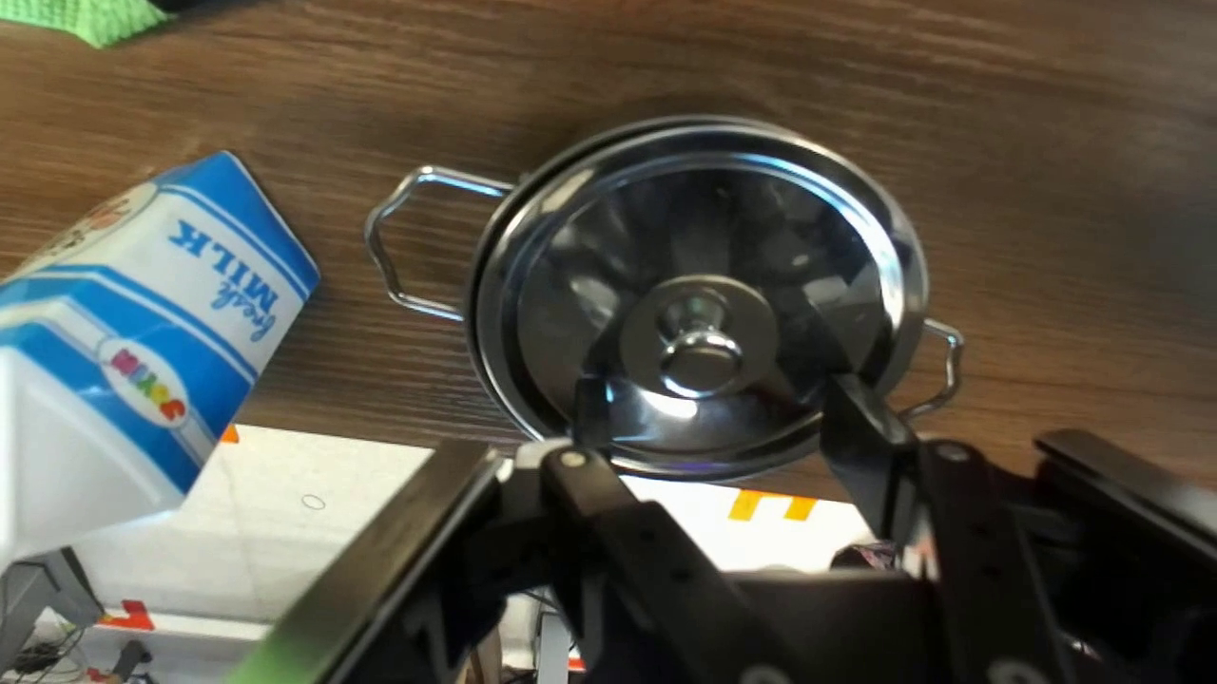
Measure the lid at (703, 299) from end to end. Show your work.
Real size ≈ 10.9 cm
Endpoints: (471, 307), (925, 293)
Size in the image = √((925 − 471)² + (307 − 293)²) = 454 px
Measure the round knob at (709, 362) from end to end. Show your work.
Real size ≈ 2.0 cm
Endpoints: (660, 362), (741, 362)
Size in the image = 741 − 660 = 81 px
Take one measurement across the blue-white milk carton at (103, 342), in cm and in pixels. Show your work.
Real size ≈ 5.4 cm
Endpoints: (37, 254), (200, 471)
Size in the image = √((200 − 37)² + (471 − 254)²) = 271 px
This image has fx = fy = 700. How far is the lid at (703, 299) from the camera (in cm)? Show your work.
Distance = focal length × real size / size in the image = 700 × 10.9 / 454 = 16.8 cm
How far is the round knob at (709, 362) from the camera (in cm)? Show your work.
Distance = focal length × real size / size in the image = 700 × 2.0 / 81 = 17.3 cm
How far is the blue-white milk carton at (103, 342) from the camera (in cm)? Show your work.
Distance = focal length × real size / size in the image = 700 × 5.4 / 271 = 13.9 cm
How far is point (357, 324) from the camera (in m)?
0.210
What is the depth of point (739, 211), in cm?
15.6
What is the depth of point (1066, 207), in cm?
18.2
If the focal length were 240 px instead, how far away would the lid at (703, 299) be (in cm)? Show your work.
Distance = focal length × real size / size in the image = 240 × 10.9 / 454 = 5.8 cm
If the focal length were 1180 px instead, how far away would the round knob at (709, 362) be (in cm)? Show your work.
Distance = focal length × real size / size in the image = 1180 × 2.0 / 81 = 29.1 cm
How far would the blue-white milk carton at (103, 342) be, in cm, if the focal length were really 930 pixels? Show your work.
Distance = focal length × real size / size in the image = 930 × 5.4 / 271 = 18.5 cm
